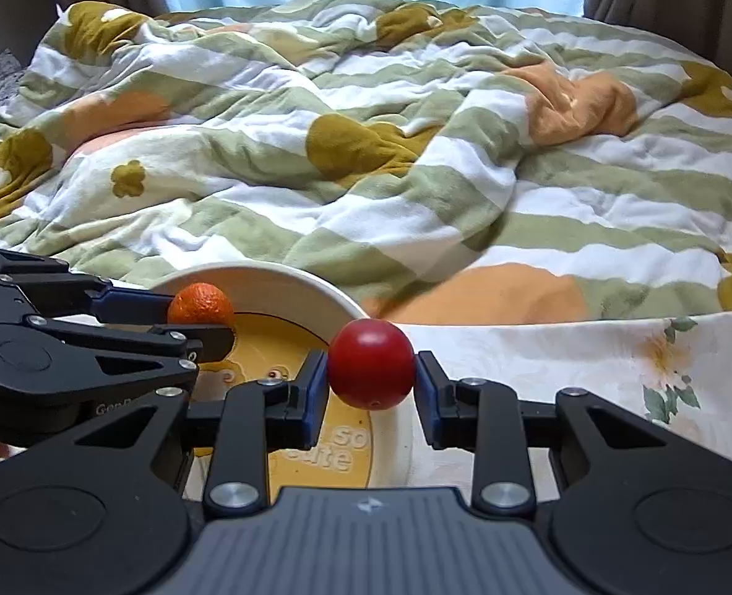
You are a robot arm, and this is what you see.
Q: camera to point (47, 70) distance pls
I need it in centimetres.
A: 78.2 cm
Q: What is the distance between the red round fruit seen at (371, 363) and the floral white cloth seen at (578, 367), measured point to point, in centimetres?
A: 15.4 cm
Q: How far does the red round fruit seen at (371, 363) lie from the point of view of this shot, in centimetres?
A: 13.1 cm
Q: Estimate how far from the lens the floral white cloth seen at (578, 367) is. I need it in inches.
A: 9.2 in
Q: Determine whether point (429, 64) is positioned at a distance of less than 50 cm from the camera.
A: No
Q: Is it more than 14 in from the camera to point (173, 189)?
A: Yes
